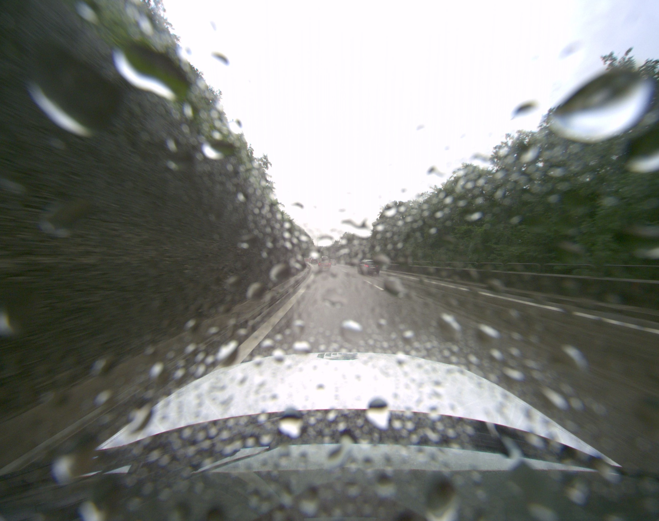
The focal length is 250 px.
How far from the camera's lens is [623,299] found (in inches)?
271

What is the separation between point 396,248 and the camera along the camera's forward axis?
60.8 meters

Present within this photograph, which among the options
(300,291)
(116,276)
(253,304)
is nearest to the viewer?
(116,276)

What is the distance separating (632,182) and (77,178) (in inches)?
723

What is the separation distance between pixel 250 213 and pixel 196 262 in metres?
6.34

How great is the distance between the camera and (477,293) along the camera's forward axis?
10664 mm

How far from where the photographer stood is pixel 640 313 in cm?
635

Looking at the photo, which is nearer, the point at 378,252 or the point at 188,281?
the point at 188,281

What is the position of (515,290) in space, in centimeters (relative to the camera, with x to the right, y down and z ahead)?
(744, 127, 1013)

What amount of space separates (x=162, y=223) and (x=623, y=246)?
679 inches

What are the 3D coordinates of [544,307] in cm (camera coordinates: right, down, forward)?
(619, 142, 724)

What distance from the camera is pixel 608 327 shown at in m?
5.29

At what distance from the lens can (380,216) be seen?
64626 millimetres

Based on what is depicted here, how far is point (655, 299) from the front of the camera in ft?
20.4

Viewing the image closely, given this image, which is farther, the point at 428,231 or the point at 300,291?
the point at 428,231

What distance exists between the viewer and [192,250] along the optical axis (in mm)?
5910

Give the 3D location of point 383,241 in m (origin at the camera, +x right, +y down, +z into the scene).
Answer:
(11.54, -3.99, 58.22)

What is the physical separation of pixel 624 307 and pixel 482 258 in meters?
18.4

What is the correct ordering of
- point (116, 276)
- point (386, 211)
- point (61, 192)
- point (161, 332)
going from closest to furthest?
1. point (61, 192)
2. point (116, 276)
3. point (161, 332)
4. point (386, 211)

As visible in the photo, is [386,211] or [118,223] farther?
[386,211]

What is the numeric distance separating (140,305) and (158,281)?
639 mm

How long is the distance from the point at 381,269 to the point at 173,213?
66.7 feet

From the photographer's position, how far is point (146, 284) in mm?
4180
